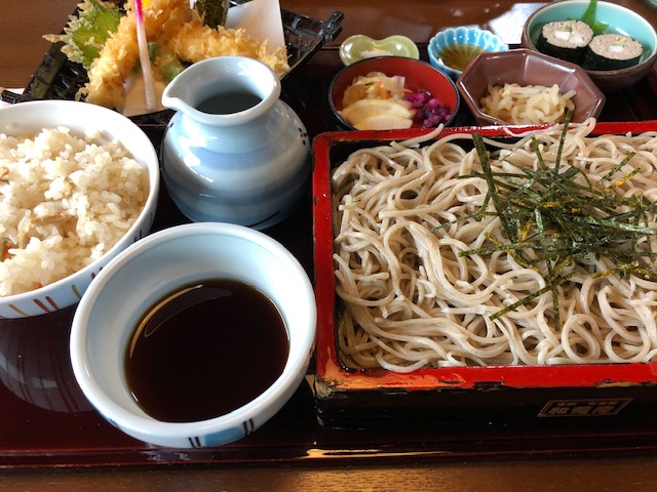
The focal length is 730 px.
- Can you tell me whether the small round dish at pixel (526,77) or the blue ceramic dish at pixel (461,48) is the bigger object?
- The small round dish.
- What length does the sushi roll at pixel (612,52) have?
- 3.7 cm.
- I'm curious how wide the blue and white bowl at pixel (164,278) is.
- 9.4 cm.
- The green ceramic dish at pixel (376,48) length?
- 5.1 cm.
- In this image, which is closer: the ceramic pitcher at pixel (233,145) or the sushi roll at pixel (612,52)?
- The ceramic pitcher.
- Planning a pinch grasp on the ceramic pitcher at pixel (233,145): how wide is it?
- 7.1 cm.
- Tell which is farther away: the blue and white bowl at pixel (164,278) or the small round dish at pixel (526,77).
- The small round dish.
